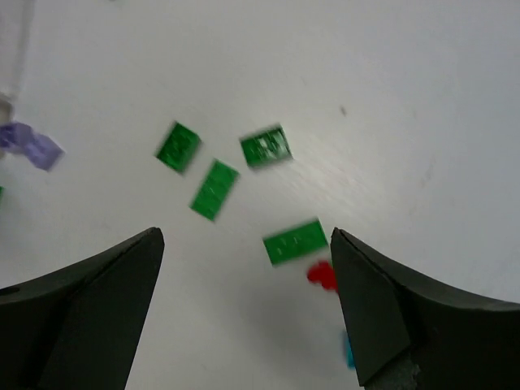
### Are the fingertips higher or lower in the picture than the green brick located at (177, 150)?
Lower.

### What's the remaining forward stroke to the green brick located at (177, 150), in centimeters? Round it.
Approximately 20 centimeters.

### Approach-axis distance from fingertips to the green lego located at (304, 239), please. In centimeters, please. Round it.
Approximately 11 centimeters.

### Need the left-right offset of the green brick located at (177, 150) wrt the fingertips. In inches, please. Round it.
Left by 4 inches.

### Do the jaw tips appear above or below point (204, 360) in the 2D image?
Above.

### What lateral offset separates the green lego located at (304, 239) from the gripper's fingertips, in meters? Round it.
Right by 0.05 meters.

